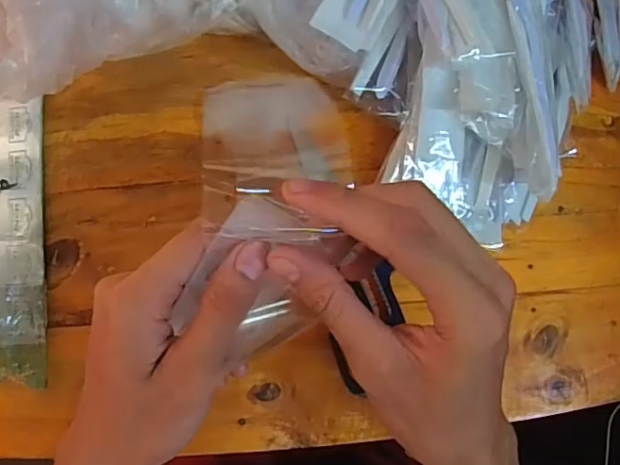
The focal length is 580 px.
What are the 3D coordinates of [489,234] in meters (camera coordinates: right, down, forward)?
(0.116, 0.000, 0.362)

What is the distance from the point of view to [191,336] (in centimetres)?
23.8

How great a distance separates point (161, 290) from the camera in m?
0.241

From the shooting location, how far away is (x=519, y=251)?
38.5cm

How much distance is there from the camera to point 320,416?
35.3 cm

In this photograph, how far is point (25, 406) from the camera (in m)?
0.325

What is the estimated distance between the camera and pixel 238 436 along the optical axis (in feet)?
1.138

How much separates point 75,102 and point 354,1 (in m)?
0.189

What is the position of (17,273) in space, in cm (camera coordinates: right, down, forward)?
(-17.9, 2.3, 32.6)

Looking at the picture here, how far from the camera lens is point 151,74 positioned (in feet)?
1.200

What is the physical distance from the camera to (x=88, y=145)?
352 mm

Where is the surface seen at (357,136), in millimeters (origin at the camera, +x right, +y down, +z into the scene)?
(32, -62, 375)

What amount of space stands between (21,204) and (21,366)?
103mm

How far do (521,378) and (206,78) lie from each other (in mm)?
292

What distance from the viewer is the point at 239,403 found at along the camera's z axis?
0.347 metres
